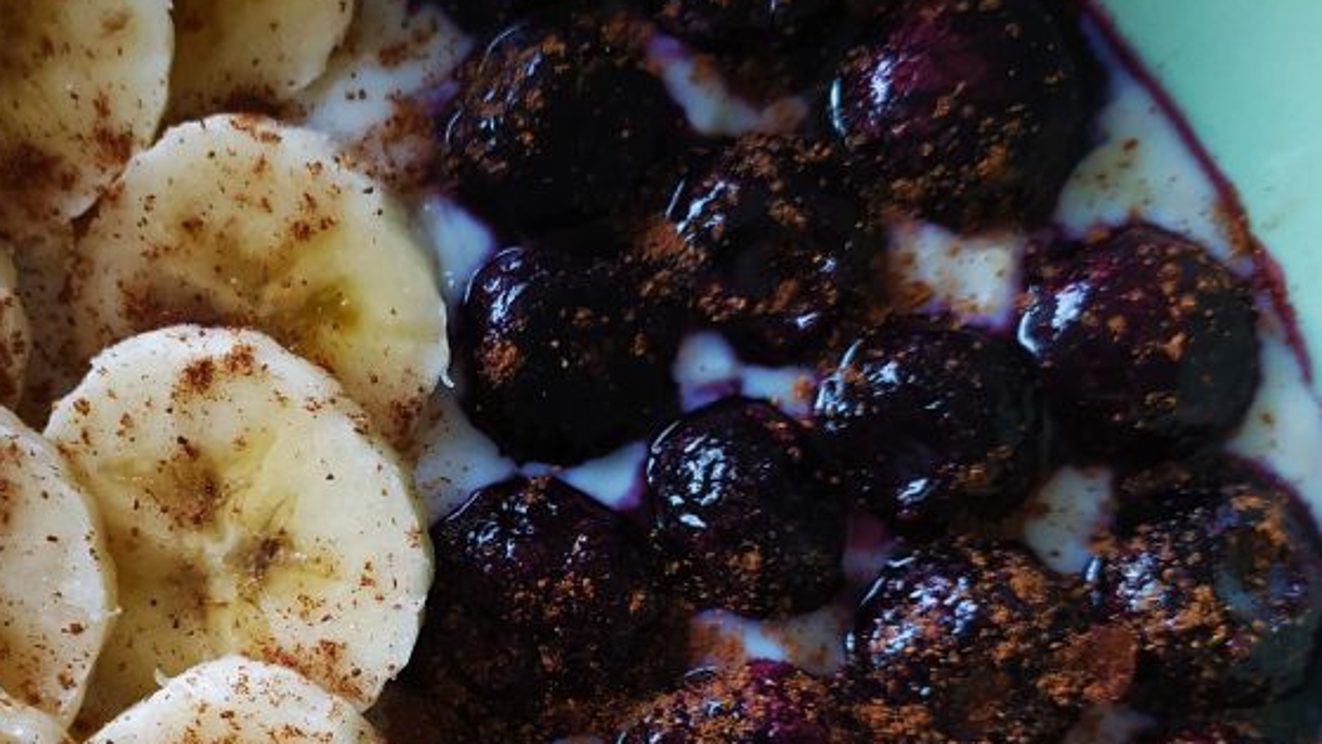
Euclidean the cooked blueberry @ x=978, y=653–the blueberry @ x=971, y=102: 4 centimeters
